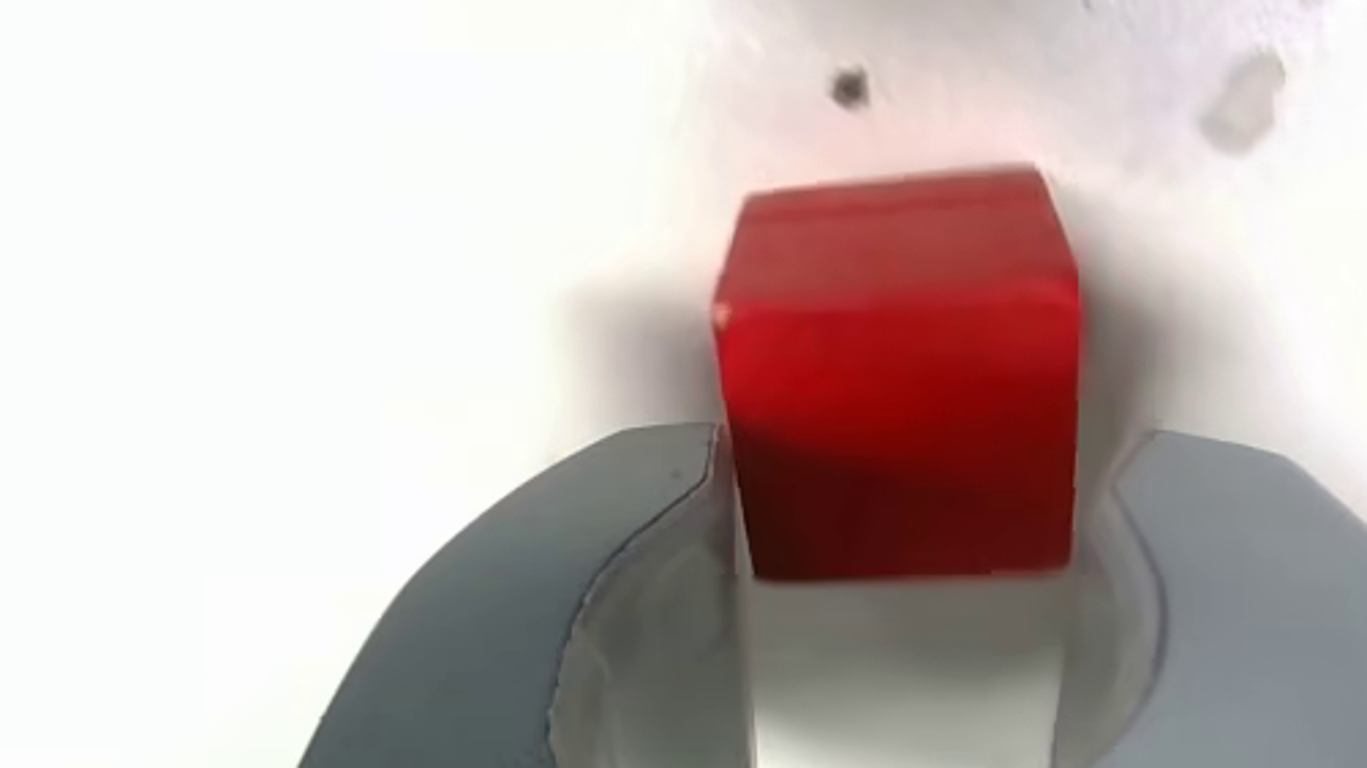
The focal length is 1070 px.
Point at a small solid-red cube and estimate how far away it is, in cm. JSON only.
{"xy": [908, 396], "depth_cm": 11.8}
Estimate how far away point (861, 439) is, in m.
0.122
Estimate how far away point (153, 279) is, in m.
0.170
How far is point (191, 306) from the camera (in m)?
0.173
